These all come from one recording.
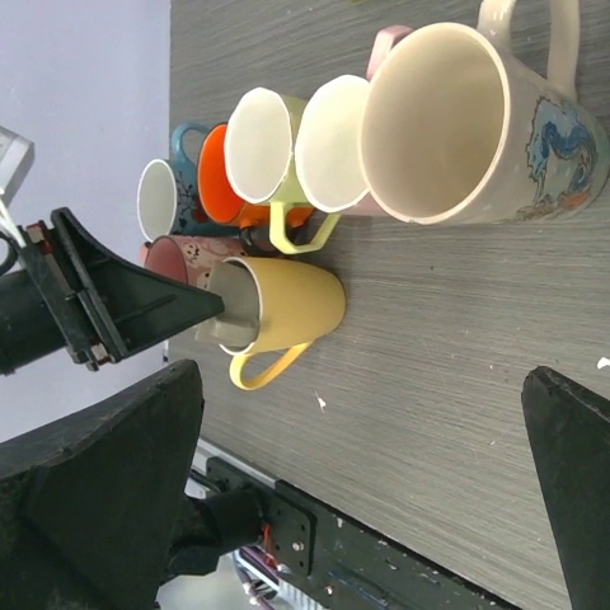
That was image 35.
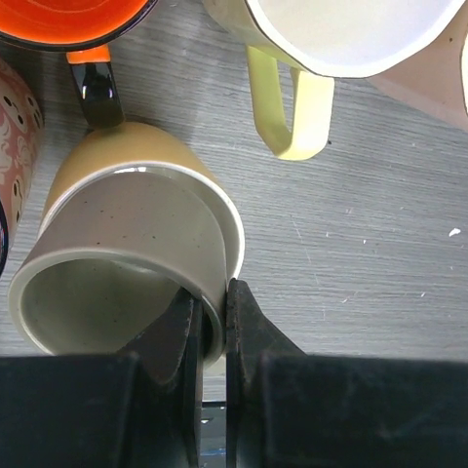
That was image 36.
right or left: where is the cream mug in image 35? right
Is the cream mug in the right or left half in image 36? left
